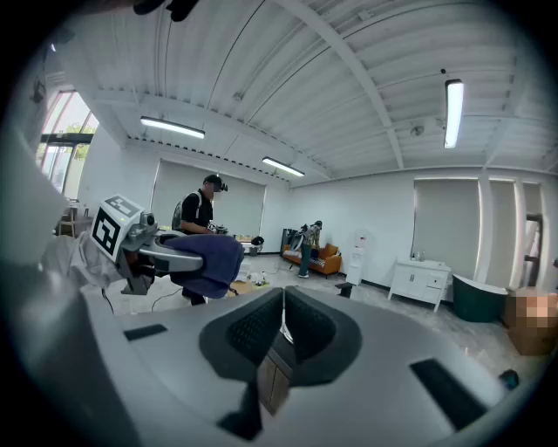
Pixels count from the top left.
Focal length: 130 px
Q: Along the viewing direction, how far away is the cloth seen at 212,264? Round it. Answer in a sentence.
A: As far as I can tell, the cloth seen at 212,264 is 0.2 meters from the camera.
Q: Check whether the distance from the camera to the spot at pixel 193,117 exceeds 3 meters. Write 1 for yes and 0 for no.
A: 0
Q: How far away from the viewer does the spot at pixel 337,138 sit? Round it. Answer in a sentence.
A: The distance between the lens and the spot at pixel 337,138 is 2.0 meters.
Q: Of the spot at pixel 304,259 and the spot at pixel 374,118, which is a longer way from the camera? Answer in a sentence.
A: Checking the spot at pixel 304,259 against the spot at pixel 374,118, the farther from the camera turns out to be the spot at pixel 304,259.
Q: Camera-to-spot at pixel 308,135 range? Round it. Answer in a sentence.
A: The spot at pixel 308,135 lies at roughly 2.1 meters from the camera.
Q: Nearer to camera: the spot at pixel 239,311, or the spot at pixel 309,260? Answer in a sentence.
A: Comparing the spot at pixel 239,311 with the spot at pixel 309,260, the nearer to the camera is the spot at pixel 239,311.
